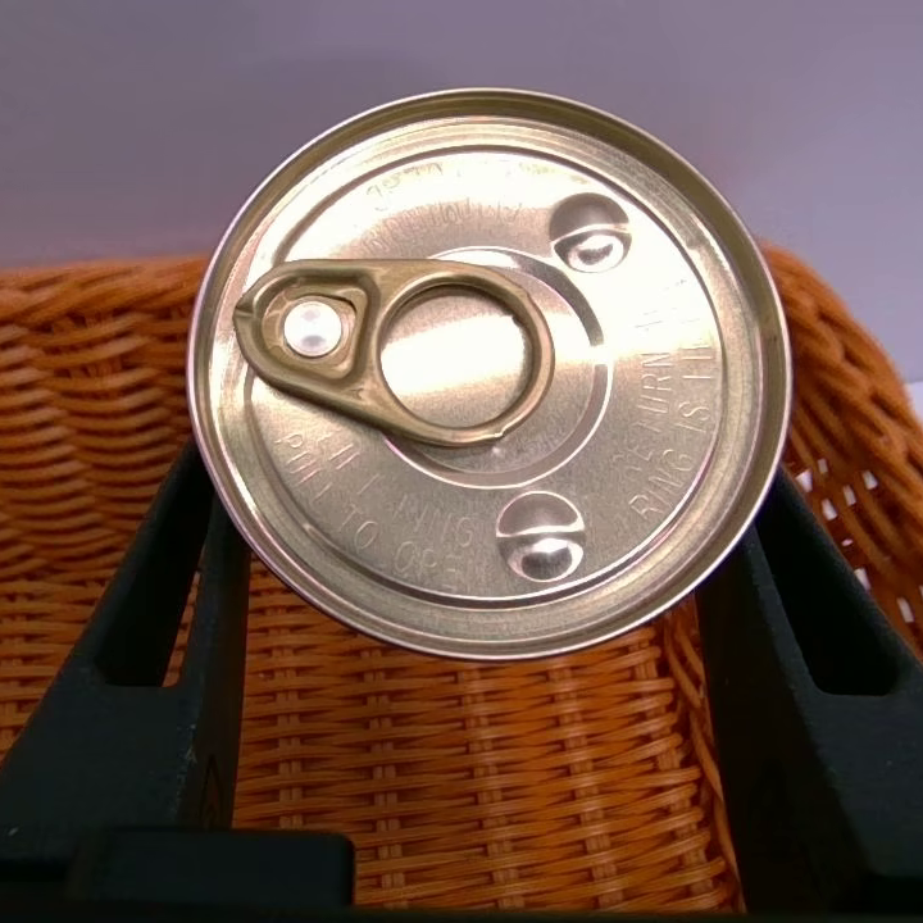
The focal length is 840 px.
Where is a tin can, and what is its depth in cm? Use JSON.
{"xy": [489, 373], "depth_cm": 10.0}
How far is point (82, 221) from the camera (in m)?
0.177
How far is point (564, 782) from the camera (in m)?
0.205
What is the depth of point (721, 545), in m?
0.095
